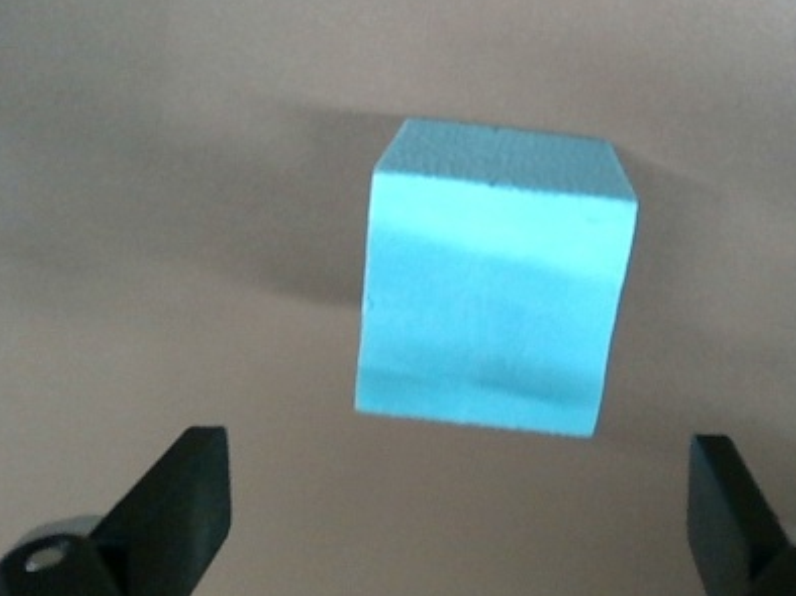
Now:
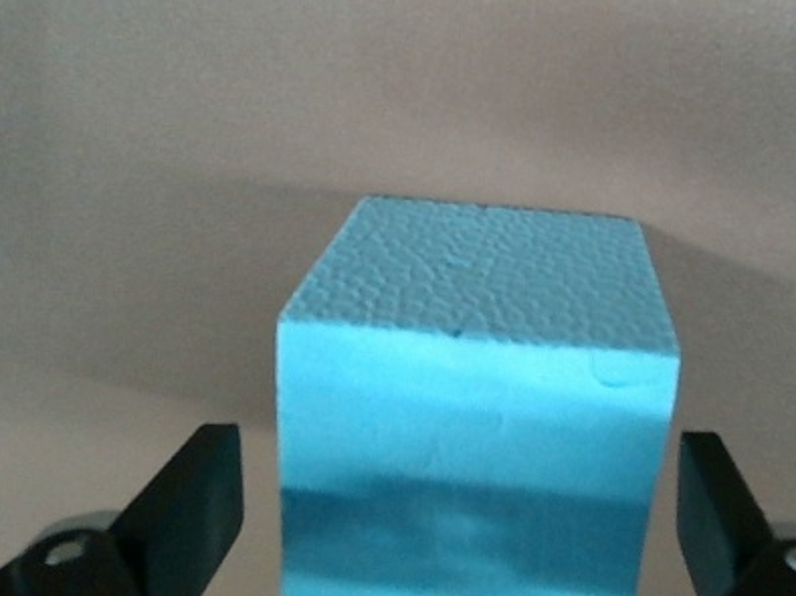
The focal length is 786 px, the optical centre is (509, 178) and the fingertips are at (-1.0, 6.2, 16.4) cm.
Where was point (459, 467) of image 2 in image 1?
[487, 279]
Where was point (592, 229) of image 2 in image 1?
[577, 143]
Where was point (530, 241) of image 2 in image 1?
[532, 146]
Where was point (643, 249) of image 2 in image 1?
[613, 155]
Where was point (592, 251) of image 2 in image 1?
[577, 153]
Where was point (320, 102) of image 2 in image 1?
[379, 46]
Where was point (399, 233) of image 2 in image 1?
[439, 137]
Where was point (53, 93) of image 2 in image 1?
[175, 32]
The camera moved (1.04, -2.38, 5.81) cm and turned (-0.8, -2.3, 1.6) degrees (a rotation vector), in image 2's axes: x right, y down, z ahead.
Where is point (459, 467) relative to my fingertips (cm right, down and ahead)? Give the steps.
In image 1: (487, 279)
Lens distortion: small
With the camera's turn undone = (487, 279) rotated by (0.8, 2.3, -1.6) degrees = (521, 268)
Parallax in y = 268 - 467 = -199 px
Pixels from centre = 268 - 178 = 90 px
Depth = (focal length * move down - pixels from centre * move ahead) / parallax = (786 * (-2.38) - 90 * 5.81) / (-199) = (-1870.68 - 522.9) / (-199) = -2393.58 / (-199) = 12.0 cm
Right of the camera = (x - centre x) * depth / focal length = (459 - 509) * 12.0 / 786 = -0.8 cm
Down from the camera = (y - centre y) * depth / focal length = (467 - 178) * 12.0 / 786 = 4.4 cm
From the fingertips = (right, down, depth) - fingertips = (-0.8, 4.4, 12.0) - (-1.0, 6.2, 16.4) = (0.2, -1.8, -4.4) cm
Would the fingertips close on that exact spot? no
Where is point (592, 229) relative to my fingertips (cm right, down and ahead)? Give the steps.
In image 1: (577, 143)
Lens distortion: small
With the camera's turn undone = (577, 143) rotated by (0.8, 2.3, -1.6) degrees = (608, 129)
Parallax in y = 129 - 229 = -100 px
Pixels from centre = 129 - 178 = -49 px
Depth = (focal length * move down - pixels from centre * move ahead) / parallax = (786 * (-2.38) - (-49) * 5.81) / (-100) = (-1870.68 - (-284.69)) / (-100) = -1585.99 / (-100) = 15.9 cm
Right of the camera = (x - centre x) * depth / focal length = (592 - 509) * 15.9 / 786 = 1.7 cm
Down from the camera = (y - centre y) * depth / focal length = (229 - 178) * 15.9 / 786 = 1.0 cm
From the fingertips = (right, down, depth) - fingertips = (1.7, 1.0, 15.9) - (-1.0, 6.2, 16.4) = (2.7, -5.2, -0.5) cm
Would the fingertips close on that exact spot? no
